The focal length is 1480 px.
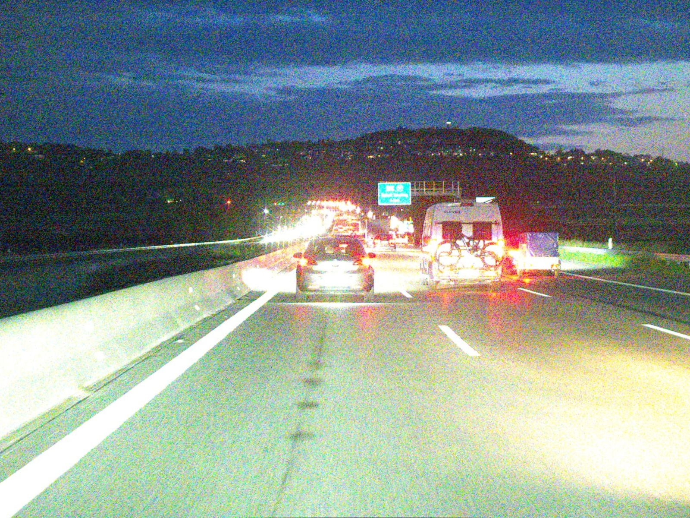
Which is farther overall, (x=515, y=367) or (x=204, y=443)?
(x=515, y=367)

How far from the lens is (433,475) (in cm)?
948

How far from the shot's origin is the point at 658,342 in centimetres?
2114

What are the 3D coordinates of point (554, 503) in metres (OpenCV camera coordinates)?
(1.21, 1.41, 8.54)

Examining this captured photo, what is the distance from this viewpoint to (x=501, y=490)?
8.97 m

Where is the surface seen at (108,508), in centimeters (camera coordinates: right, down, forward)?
(-131, 137, 821)

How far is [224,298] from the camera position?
1152 inches

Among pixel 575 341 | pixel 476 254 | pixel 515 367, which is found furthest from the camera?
pixel 476 254

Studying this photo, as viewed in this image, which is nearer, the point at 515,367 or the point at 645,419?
the point at 645,419

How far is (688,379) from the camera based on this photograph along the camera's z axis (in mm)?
15689

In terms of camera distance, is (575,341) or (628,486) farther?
(575,341)

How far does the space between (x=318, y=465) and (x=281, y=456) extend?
50cm

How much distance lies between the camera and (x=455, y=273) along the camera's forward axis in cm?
3937

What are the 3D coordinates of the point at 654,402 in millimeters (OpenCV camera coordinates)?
(2867, 1319, 13662)

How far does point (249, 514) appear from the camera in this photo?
8107mm

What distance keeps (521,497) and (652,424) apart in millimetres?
3688

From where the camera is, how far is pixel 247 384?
14.9 metres

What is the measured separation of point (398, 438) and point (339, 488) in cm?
221

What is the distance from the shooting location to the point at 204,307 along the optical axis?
25235 mm

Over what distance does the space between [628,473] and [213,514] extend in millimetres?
3049

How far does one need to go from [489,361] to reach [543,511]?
9.71m

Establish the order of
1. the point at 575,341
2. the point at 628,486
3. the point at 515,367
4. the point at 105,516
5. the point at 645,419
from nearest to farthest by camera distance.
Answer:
1. the point at 105,516
2. the point at 628,486
3. the point at 645,419
4. the point at 515,367
5. the point at 575,341

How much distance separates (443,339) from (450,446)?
10800 mm
